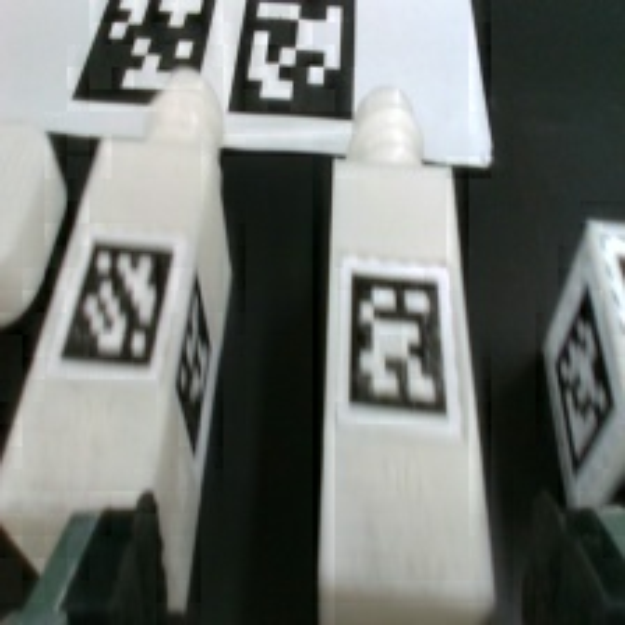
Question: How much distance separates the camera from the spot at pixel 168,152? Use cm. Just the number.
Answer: 11.7

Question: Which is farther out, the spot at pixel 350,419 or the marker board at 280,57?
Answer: marker board at 280,57

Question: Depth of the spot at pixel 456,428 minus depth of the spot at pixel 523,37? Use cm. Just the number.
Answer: -9.9

